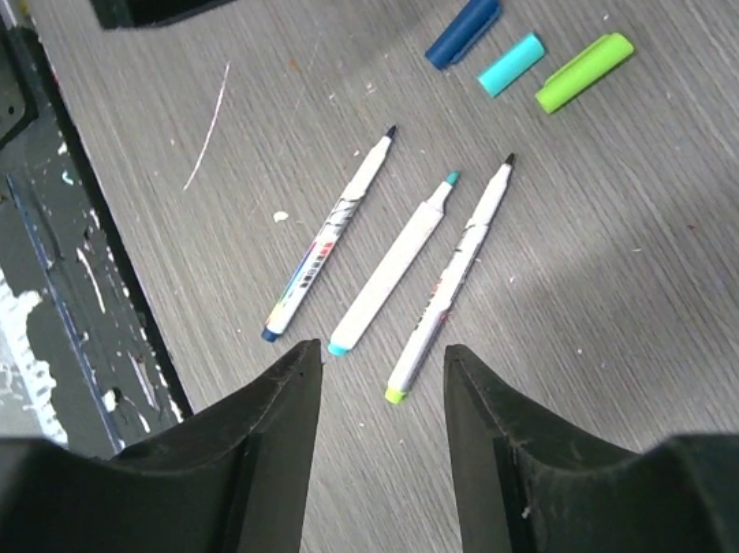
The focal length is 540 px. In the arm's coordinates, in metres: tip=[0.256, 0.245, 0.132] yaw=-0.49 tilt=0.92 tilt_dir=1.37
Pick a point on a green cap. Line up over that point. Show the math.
Green cap: at (607, 52)
Spot straight below the gripper: (472, 325)
Offset right in the picture ≈ 0.061 m
Offset up in the picture ≈ 0.117 m
Picture right, in the arm's axes = (cos(yaw), sin(yaw)) = (cos(-0.49), sin(-0.49)) = (0.882, -0.471)
Picture up, in the arm's axes = (-sin(yaw), cos(yaw)) = (0.471, 0.882)
Move = offset right × picture right + offset up × picture up = 0.061 × (0.882, -0.471) + 0.117 × (0.471, 0.882) = (0.109, 0.074) m
Goal = tip + move = (0.256, 0.245) + (0.109, 0.074) = (0.365, 0.319) m
Distance to move = √(0.109² + 0.074²) = 0.132 m
Lined up before moving (within 0.02 m)? 0.132 ≥ 0.02, so no
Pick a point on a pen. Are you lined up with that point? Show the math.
Pen: at (445, 290)
Spot straight below the gripper: (472, 325)
Offset right in the picture ≈ -0.012 m
Offset up in the picture ≈ 0.018 m
Picture right, in the arm's axes = (cos(yaw), sin(yaw)) = (cos(-0.49), sin(-0.49)) = (0.882, -0.471)
Picture up, in the arm's axes = (-sin(yaw), cos(yaw)) = (0.471, 0.882)
Move = offset right × picture right + offset up × picture up = -0.012 × (0.882, -0.471) + 0.018 × (0.471, 0.882) = (-0.002, 0.022) m
Goal = tip + move = (0.256, 0.245) + (-0.002, 0.022) = (0.254, 0.267) m
Distance to move = √((-0.002)² + 0.022²) = 0.022 m
Lined up (within 0.02 m)? 0.022 ≥ 0.02, so no
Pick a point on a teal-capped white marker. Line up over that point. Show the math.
Teal-capped white marker: at (428, 216)
Spot straight below the gripper: (472, 325)
Offset right in the picture ≈ -0.019 m
Offset up in the picture ≈ 0.053 m
Picture right, in the arm's axes = (cos(yaw), sin(yaw)) = (cos(-0.49), sin(-0.49)) = (0.882, -0.471)
Picture up, in the arm's axes = (-sin(yaw), cos(yaw)) = (0.471, 0.882)
Move = offset right × picture right + offset up × picture up = -0.019 × (0.882, -0.471) + 0.053 × (0.471, 0.882) = (0.008, 0.056) m
Goal = tip + move = (0.256, 0.245) + (0.008, 0.056) = (0.264, 0.301) m
Distance to move = √(0.008² + 0.056²) = 0.057 m
Lined up before moving (within 0.02 m)? 0.057 ≥ 0.02, so no
